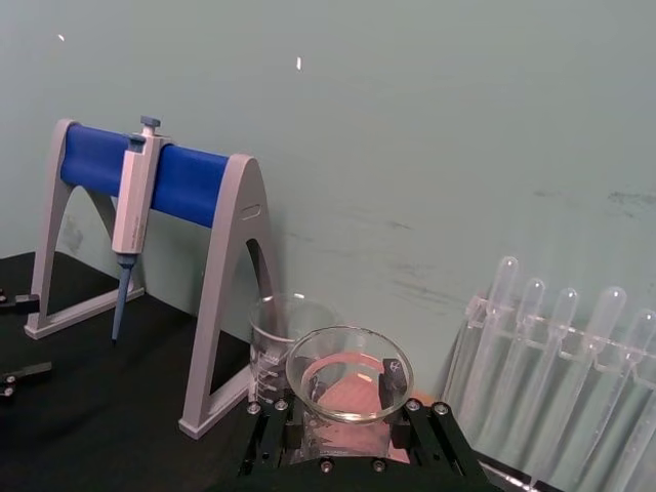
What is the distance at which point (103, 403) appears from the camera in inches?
16.86

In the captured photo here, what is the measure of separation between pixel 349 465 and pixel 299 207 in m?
0.368

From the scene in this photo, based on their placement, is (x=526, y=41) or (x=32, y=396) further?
(x=32, y=396)

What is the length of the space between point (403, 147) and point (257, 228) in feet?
0.524

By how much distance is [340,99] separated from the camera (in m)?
0.394

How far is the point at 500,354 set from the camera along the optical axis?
378 mm

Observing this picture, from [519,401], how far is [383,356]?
295mm

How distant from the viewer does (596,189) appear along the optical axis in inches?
12.02

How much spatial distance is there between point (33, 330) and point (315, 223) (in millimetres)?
394

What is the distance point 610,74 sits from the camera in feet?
0.926

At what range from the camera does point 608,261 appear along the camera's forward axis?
12.36 inches

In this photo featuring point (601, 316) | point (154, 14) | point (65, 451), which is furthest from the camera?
point (154, 14)

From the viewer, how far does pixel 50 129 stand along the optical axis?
2.218ft

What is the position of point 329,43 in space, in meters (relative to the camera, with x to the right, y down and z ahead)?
(0.004, -0.194, 0.384)

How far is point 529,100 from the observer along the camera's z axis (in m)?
0.312

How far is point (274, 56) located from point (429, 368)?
0.365 m

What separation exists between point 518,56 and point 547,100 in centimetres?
4.1

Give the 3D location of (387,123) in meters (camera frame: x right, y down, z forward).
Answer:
(0.058, -0.115, 0.376)

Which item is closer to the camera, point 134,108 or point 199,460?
point 199,460

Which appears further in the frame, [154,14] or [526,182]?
[154,14]

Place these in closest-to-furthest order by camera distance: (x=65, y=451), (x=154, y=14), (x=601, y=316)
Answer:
(x=601, y=316), (x=65, y=451), (x=154, y=14)

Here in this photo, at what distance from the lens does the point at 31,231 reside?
818mm

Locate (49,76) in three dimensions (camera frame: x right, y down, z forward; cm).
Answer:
(-43.8, -27.0, 63.6)
